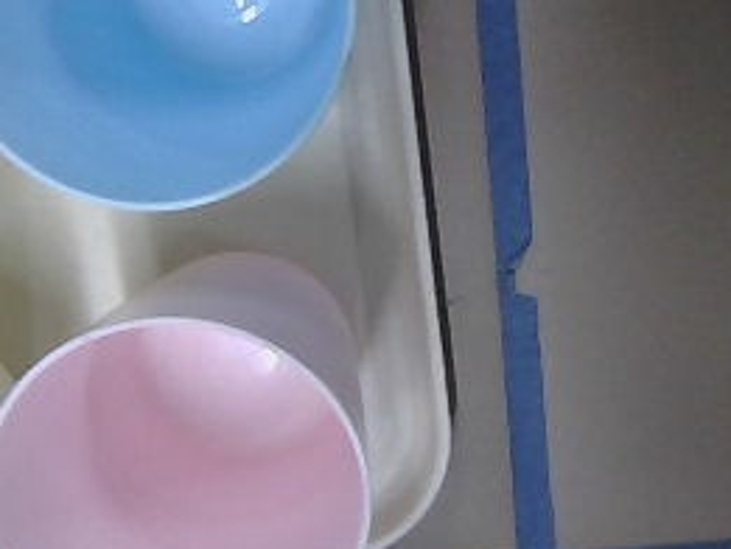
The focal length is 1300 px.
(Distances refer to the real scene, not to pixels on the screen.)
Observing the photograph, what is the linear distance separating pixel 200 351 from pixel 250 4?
9.1 centimetres

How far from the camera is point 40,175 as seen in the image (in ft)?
0.802

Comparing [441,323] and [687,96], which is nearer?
[687,96]

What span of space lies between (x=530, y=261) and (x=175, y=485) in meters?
0.106

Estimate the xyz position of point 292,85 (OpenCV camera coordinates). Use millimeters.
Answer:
(-16, -41, 283)

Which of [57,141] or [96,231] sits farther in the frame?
[96,231]

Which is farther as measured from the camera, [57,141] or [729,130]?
[729,130]

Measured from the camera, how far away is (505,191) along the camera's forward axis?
328 mm

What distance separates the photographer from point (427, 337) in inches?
13.22

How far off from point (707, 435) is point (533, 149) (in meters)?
0.091

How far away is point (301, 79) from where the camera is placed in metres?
0.279

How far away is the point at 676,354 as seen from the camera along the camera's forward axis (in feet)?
1.111

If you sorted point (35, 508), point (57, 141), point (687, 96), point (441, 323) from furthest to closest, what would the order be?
point (441, 323) > point (687, 96) > point (35, 508) > point (57, 141)

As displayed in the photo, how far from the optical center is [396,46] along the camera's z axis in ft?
1.016

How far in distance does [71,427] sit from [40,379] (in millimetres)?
28

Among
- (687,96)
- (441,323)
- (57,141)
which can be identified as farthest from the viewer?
(441,323)

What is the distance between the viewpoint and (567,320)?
13.30 inches

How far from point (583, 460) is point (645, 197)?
74mm

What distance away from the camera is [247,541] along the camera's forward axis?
0.313 metres

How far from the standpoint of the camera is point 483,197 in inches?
12.95

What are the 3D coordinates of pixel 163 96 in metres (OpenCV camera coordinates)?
(-0.046, -0.041, 0.299)

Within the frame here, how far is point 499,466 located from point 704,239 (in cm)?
8.1

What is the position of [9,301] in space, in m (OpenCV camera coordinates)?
(-0.090, 0.006, 0.341)
